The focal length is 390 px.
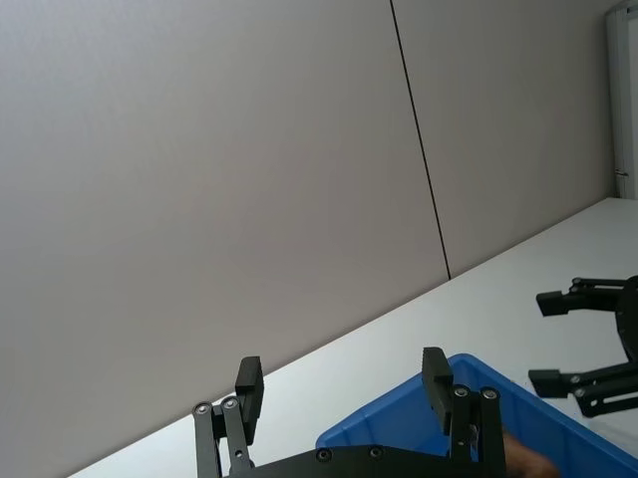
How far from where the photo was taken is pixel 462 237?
68.8 centimetres

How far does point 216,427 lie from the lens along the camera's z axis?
0.159 m

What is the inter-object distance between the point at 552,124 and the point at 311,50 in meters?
0.477

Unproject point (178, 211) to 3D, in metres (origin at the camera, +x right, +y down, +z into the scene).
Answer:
(-0.180, -0.027, 0.500)

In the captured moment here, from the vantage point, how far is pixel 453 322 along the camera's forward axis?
0.570m

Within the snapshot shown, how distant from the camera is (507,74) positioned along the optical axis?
2.154ft

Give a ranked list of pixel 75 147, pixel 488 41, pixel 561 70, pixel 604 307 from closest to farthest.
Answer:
pixel 604 307 < pixel 75 147 < pixel 488 41 < pixel 561 70

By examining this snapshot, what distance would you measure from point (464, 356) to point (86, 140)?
1.562ft

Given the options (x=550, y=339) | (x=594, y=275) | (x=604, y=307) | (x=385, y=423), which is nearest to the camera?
(x=604, y=307)

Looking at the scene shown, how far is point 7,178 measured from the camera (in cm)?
42.4

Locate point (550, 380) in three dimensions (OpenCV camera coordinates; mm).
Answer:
(140, 90, 236)

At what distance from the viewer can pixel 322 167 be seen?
56.5 cm

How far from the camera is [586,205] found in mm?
787

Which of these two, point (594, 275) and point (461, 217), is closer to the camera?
point (594, 275)

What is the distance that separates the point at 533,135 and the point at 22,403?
0.865 meters

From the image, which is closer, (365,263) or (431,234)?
(365,263)

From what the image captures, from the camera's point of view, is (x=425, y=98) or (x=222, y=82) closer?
(x=222, y=82)

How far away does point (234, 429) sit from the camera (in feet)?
0.502

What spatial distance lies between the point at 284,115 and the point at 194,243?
0.209m

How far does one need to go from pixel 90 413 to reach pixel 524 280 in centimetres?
64.6

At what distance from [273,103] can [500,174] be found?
423 mm

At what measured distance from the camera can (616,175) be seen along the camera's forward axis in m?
0.782

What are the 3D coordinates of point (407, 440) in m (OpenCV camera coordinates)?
(0.084, 0.203, 0.381)
